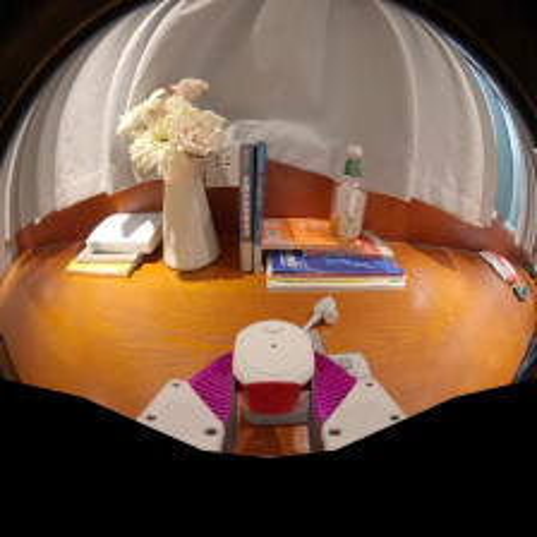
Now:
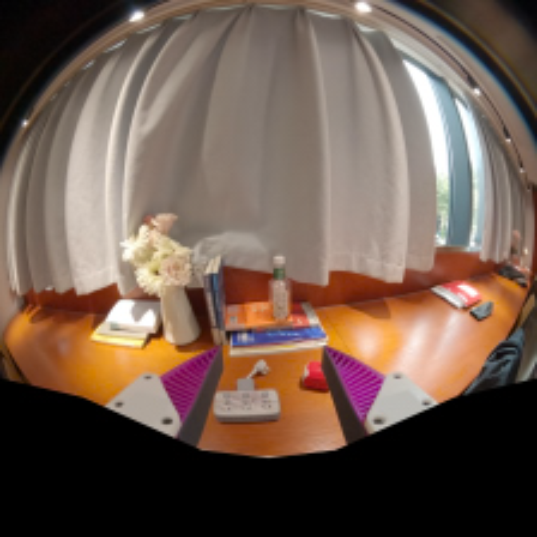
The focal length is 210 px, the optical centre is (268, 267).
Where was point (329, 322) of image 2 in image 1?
[397, 259]
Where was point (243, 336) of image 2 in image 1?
[289, 259]
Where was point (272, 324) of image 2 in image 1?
[332, 246]
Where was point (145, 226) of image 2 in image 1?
[159, 90]
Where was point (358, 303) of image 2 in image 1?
[419, 245]
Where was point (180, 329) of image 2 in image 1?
[189, 242]
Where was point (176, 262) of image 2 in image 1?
[198, 122]
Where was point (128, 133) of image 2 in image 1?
out of view
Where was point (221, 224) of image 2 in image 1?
[266, 107]
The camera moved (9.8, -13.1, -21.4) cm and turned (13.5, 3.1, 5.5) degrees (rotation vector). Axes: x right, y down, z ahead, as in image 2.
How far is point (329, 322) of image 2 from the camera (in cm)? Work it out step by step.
In image 1: (397, 259)
Lens distortion: too large to triangulate
Estimated depth ≈ 70.3 cm
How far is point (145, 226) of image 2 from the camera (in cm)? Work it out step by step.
In image 1: (159, 90)
Lens distortion: too large to triangulate
Estimated depth ≈ 50.4 cm
